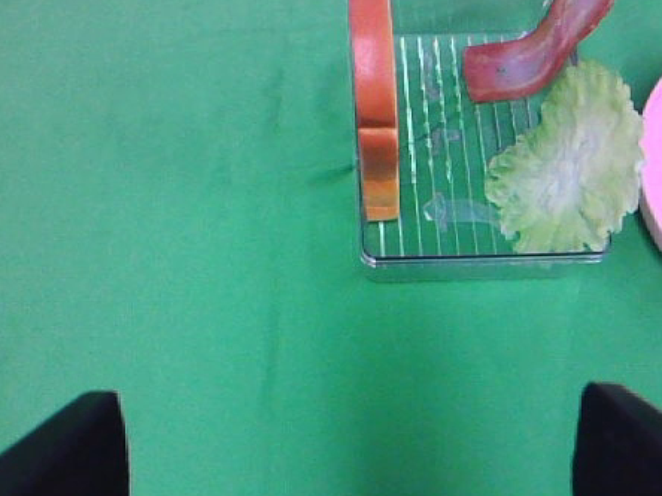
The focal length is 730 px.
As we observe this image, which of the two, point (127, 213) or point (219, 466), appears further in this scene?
point (127, 213)

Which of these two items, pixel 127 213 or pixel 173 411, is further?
pixel 127 213

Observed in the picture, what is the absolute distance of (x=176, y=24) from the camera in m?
0.487

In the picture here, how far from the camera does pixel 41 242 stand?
0.428m

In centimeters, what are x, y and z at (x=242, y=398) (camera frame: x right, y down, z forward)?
(-4.8, 8.1, 39.9)

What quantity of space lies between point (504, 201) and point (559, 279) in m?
0.056

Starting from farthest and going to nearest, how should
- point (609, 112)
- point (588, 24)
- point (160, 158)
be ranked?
1. point (160, 158)
2. point (588, 24)
3. point (609, 112)

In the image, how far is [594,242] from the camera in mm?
386

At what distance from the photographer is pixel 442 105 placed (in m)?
0.468

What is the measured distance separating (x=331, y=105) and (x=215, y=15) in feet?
0.335

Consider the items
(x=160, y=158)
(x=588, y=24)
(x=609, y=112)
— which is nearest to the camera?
(x=609, y=112)

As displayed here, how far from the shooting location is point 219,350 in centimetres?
40.8

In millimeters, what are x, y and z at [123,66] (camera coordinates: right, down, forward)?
(-132, -116, 474)

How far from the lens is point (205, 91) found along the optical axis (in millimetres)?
469

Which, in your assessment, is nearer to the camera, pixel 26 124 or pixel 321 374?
pixel 321 374

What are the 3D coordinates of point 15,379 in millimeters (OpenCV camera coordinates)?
(-168, 70, 400)

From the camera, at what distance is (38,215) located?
1.426ft

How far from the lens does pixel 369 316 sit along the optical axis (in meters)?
0.417

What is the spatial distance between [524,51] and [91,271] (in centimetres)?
30.2

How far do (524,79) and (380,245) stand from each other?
0.148 metres

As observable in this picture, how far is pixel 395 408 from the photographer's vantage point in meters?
0.399

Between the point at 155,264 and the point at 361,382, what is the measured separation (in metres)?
0.136

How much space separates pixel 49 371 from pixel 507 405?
248 millimetres
